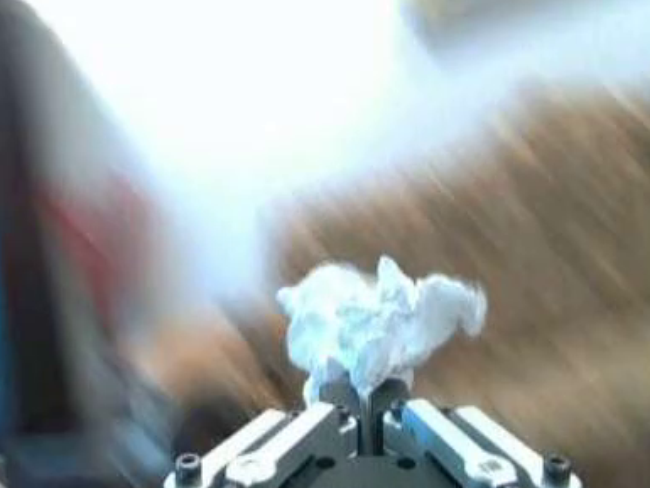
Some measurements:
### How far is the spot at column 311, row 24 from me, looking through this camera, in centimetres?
166.9 cm

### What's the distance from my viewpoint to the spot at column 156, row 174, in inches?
75.7 in

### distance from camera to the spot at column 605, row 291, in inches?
47.9 in

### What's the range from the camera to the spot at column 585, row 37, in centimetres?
141.8 cm

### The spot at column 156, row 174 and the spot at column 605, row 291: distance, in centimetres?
142.9 cm

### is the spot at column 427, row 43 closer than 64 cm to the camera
no

